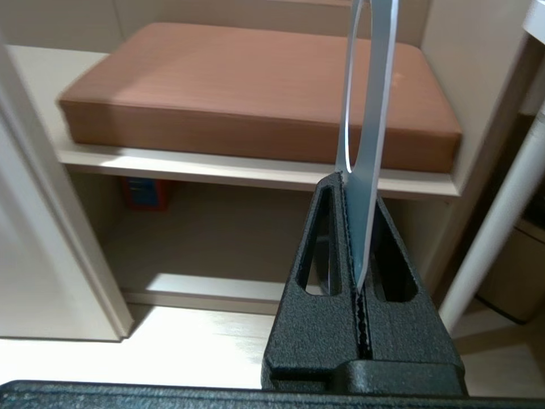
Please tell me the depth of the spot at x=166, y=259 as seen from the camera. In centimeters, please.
93.6 cm
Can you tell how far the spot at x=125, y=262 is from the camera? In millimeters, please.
932 mm
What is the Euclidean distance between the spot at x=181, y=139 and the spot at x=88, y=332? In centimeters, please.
48.4 cm
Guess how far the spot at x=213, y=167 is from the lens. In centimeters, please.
63.8 cm
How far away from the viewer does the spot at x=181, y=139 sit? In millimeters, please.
650 mm
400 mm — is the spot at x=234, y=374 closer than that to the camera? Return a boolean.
false
